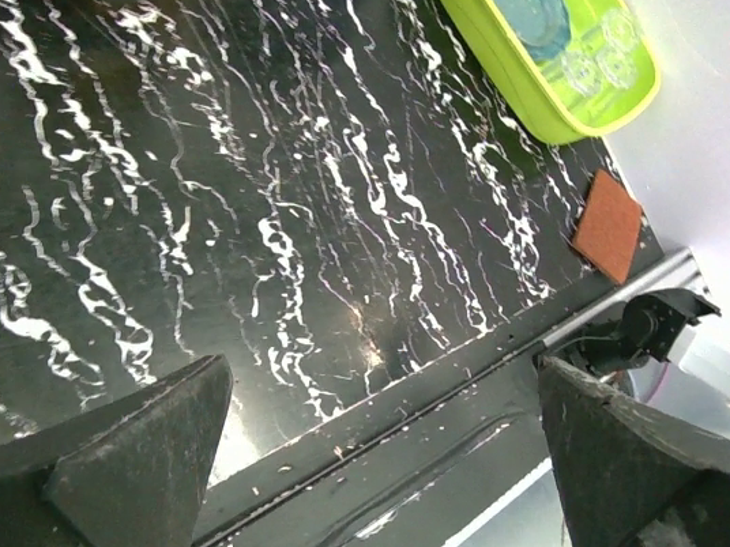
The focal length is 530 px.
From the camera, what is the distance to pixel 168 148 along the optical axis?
1.657 feet

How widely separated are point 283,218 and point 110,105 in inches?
7.22

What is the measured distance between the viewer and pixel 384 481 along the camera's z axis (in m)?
0.50

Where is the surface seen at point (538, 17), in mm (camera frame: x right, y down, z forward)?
(260, -384, 794)

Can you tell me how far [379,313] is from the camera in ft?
1.82

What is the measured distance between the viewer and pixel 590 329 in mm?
654

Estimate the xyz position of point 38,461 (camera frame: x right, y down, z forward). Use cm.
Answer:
(-4.4, 2.6, 7.2)

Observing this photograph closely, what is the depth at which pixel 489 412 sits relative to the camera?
0.58 meters

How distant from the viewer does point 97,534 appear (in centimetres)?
8.1

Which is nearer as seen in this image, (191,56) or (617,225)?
(191,56)

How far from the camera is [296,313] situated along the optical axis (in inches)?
20.23

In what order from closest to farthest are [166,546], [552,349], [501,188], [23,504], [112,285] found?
[23,504]
[166,546]
[112,285]
[552,349]
[501,188]

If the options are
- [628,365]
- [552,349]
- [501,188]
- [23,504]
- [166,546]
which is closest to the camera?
[23,504]

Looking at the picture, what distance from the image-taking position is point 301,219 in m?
0.55

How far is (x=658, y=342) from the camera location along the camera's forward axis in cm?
55.7

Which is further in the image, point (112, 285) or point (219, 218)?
point (219, 218)

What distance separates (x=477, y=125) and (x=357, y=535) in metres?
0.51

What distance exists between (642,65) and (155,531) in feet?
3.00

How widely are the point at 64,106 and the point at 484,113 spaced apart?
0.49 m

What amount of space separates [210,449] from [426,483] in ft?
1.42

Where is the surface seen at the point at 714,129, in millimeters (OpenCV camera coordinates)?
(513, -211, 760)

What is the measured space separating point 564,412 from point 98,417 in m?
0.10

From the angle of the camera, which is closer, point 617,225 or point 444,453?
point 444,453
